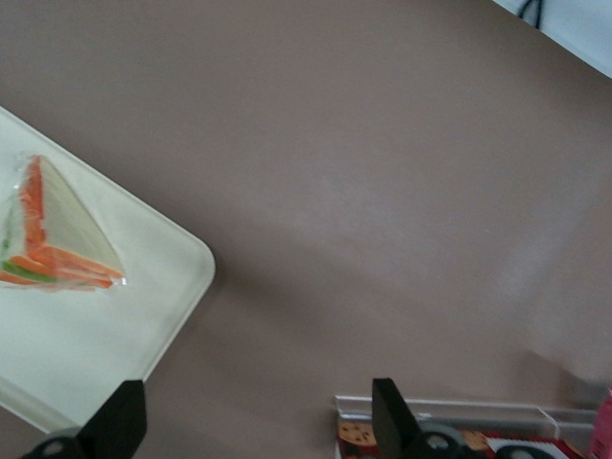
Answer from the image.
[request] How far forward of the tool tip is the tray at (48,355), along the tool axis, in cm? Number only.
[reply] 26.0
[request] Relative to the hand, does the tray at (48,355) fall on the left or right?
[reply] left
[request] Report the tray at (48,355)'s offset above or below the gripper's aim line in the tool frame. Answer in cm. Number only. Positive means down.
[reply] 9.8
